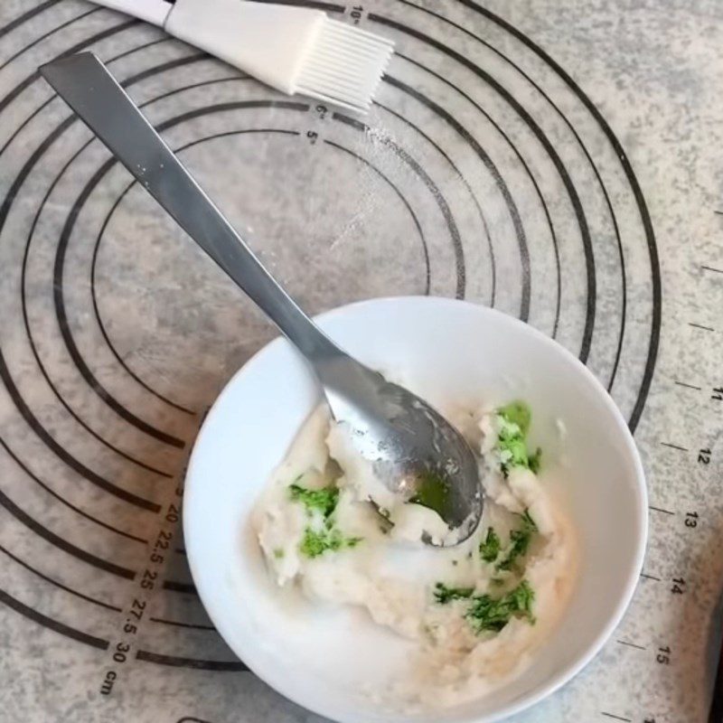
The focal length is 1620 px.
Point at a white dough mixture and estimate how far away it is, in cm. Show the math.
Pixel: (413, 576)
Opposite edges: (267, 489), (562, 611)
Size in the image = sqrt((562 - 267)**2 + (611 - 489)**2) = 319 px
Actual size ~ 10.5 cm
Distance from the camera = focal length * actual size / size in the image = 1620 * 10.5 / 319 = 53.3 cm
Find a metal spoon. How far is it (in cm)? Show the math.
Pixel: (343, 378)
Opposite edges: (61, 60), (477, 522)
Size in the image = sqrt((477 - 61)**2 + (522 - 60)**2) = 622 px
Actual size ~ 20.4 cm
Distance from the camera = focal length * actual size / size in the image = 1620 * 20.4 / 622 = 53.1 cm
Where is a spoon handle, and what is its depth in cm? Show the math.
Pixel: (178, 193)
Opposite edges: (61, 61), (327, 359)
Size in the image = sqrt((327 - 61)**2 + (359 - 61)**2) = 399 px
Actual size ~ 12.9 cm
Distance from the camera = focal length * actual size / size in the image = 1620 * 12.9 / 399 = 52.4 cm
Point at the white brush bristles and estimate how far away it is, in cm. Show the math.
Pixel: (343, 65)
Opposite edges: (295, 89), (391, 42)
Size in the image = sqrt((391 - 295)**2 + (89 - 42)**2) = 107 px
Actual size ~ 3.9 cm
Distance from the camera = focal length * actual size / size in the image = 1620 * 3.9 / 107 = 59.0 cm
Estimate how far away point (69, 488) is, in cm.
56.0
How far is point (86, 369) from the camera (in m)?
0.573
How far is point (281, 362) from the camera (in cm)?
53.2
